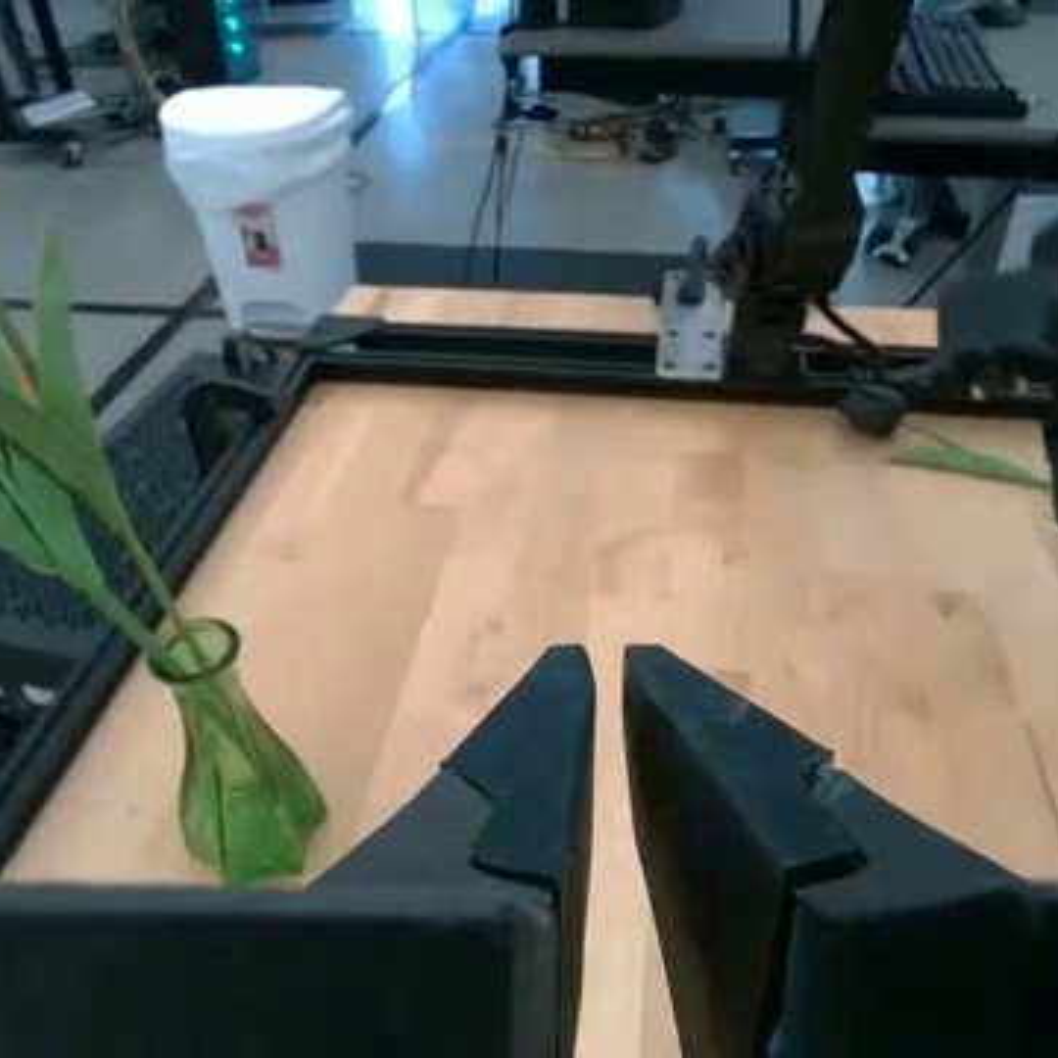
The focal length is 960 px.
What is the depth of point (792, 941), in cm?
5.9
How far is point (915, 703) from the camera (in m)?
0.509
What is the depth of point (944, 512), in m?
0.635
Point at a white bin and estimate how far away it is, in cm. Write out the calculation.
Location: (257, 136)
Endpoints: (194, 212), (347, 209)
Size in pixels = √((347 − 194)² + (212 − 209)²) = 153 px
Real size ≈ 40.1 cm
Depth = focal length × real size / size in pixels = 960 × 40.1 / 153 = 251.6 cm
